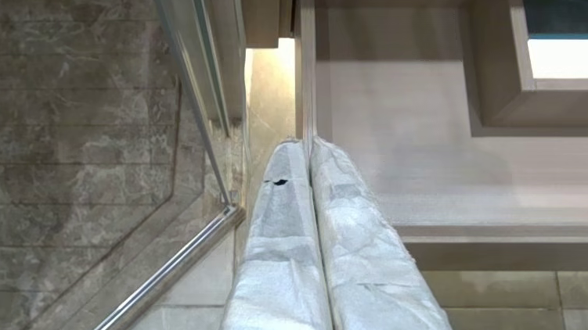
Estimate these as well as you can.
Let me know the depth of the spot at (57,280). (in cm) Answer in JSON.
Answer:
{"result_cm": 81.7}
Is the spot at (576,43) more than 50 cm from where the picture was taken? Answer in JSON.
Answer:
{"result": true}
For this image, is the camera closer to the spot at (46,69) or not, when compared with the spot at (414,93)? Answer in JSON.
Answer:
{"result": false}
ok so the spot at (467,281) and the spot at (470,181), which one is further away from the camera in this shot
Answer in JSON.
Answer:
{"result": "spot at (467,281)"}
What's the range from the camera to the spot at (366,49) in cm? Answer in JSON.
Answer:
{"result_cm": 74.8}
